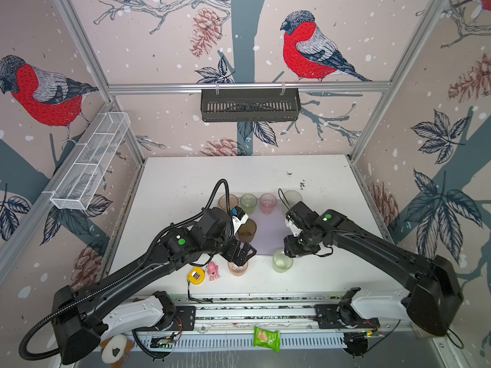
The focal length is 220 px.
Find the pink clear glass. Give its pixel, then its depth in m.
(268, 202), 1.034 m
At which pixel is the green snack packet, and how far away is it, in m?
(262, 338), 0.692 m
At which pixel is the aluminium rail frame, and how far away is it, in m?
(224, 321), 0.736 m
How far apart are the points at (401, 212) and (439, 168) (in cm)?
25.7
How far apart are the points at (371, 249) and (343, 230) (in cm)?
6.6
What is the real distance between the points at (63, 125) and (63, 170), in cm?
15.6
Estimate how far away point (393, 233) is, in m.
0.970
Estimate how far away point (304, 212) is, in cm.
64.7
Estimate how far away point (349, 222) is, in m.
0.561
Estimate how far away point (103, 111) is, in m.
0.917
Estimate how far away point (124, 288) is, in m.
0.432
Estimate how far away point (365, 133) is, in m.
1.124
